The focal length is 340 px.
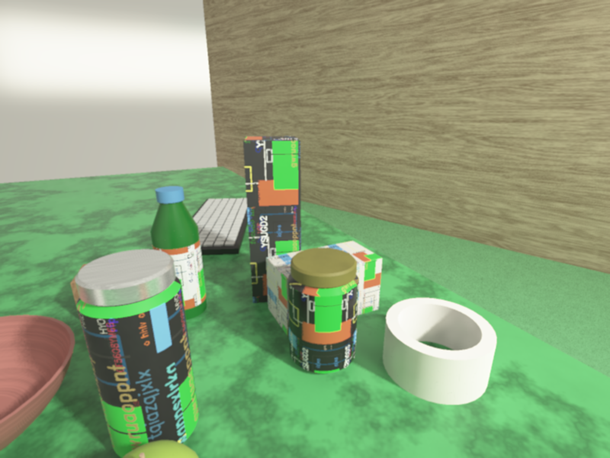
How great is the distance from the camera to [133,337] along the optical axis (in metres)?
0.214

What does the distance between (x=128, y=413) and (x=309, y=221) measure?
592 millimetres

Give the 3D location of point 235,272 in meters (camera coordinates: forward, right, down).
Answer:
(0.546, -0.110, 0.069)

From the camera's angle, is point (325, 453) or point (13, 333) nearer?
point (325, 453)

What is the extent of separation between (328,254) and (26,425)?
26.9 centimetres

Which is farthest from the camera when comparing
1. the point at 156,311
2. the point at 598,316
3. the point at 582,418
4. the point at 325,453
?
the point at 598,316

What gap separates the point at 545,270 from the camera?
7.915 feet

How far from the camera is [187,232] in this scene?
39.3 cm

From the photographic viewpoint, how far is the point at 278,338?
0.387 metres

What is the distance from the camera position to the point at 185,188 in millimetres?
1134

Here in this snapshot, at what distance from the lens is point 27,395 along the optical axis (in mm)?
304

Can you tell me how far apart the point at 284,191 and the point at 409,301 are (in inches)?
7.47

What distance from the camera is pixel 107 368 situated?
22.0 centimetres

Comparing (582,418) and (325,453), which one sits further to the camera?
(582,418)

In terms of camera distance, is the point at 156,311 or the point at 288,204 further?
the point at 288,204

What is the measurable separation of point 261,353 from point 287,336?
1.52 inches

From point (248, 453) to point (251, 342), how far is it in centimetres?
13.1

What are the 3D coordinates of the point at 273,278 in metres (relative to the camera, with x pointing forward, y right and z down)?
(0.407, -0.038, 0.060)

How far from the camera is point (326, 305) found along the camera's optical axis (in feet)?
0.996

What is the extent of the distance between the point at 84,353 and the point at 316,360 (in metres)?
0.249

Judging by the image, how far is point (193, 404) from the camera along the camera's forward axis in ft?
0.879

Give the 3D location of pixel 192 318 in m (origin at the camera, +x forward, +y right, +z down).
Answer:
(0.425, -0.140, 0.112)

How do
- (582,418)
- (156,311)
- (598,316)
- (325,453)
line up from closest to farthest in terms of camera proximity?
(156,311)
(325,453)
(582,418)
(598,316)
